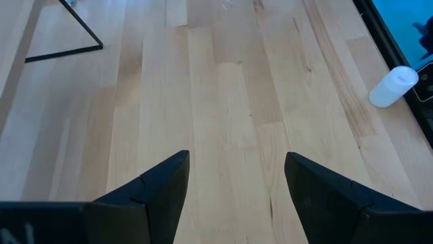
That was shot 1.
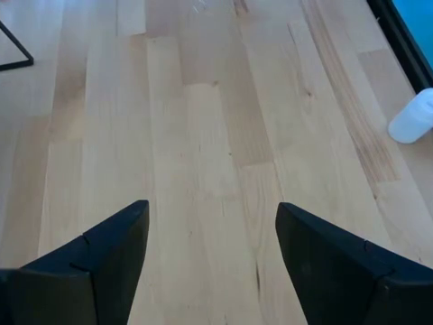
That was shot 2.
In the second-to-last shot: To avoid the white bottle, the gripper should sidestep left.
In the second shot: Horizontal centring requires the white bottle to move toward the left.
